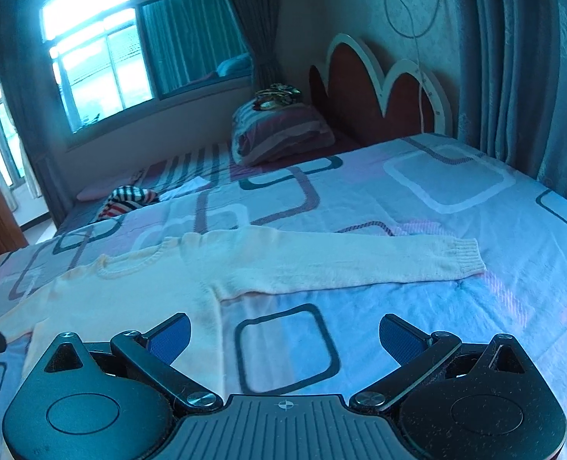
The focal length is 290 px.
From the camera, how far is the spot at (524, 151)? 0.48 metres
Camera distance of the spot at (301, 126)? 1.43 metres
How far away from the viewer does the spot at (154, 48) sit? 1.70 metres
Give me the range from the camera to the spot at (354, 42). 1.11 metres
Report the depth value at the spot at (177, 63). 1.93 metres
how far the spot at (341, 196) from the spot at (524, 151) 0.47 metres
